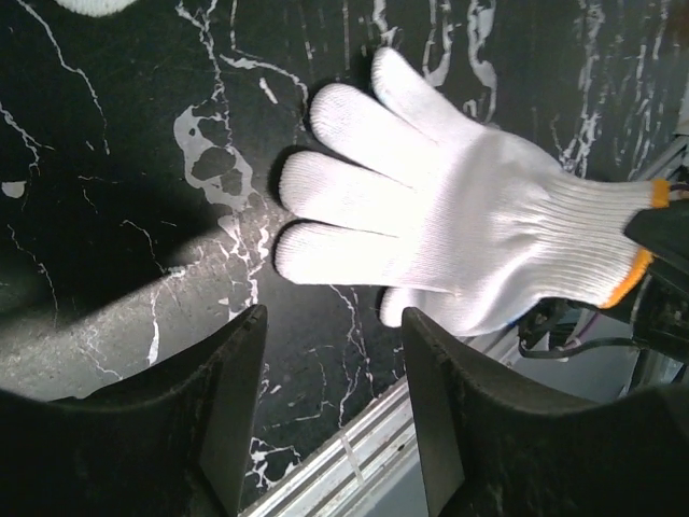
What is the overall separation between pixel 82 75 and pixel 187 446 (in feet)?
0.371

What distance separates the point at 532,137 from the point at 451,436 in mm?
273

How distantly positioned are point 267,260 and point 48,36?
107mm

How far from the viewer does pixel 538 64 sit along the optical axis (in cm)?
27.5

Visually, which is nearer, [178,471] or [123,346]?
[178,471]

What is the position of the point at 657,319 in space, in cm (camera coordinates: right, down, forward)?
(26.1, 4.6, 33.9)

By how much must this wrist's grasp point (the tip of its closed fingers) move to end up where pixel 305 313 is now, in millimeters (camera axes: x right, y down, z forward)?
(-15, 7, 63)

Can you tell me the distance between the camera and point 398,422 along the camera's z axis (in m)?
0.307

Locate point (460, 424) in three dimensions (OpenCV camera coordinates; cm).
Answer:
(2.4, 3.1, 8.1)

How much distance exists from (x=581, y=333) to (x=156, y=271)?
502 mm

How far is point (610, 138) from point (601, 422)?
0.438 m

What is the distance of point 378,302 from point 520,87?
16.7 centimetres

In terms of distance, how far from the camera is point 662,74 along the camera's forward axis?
1.391ft

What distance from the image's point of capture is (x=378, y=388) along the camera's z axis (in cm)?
27.5

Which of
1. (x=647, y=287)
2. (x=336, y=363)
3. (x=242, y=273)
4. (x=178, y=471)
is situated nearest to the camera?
(x=178, y=471)

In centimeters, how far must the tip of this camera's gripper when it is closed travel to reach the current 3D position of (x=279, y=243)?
5.3

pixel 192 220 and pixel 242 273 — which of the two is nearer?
pixel 192 220

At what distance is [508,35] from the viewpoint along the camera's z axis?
0.807 feet

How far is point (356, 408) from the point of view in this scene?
0.877 ft

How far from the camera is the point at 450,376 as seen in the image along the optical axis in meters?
0.088

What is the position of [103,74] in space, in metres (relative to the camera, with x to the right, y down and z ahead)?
(-0.071, -0.057, 0.128)

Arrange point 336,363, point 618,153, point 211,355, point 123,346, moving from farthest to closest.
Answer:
1. point 618,153
2. point 336,363
3. point 123,346
4. point 211,355

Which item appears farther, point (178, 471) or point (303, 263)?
point (303, 263)

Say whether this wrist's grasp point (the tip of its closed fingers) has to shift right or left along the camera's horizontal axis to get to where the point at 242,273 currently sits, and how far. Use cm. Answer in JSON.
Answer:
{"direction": "left", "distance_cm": 3.9}

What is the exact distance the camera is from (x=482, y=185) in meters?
0.240

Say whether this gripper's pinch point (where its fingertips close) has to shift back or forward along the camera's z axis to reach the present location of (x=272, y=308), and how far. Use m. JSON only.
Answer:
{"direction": "forward", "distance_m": 0.049}

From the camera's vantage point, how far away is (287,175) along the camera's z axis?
17.5 cm
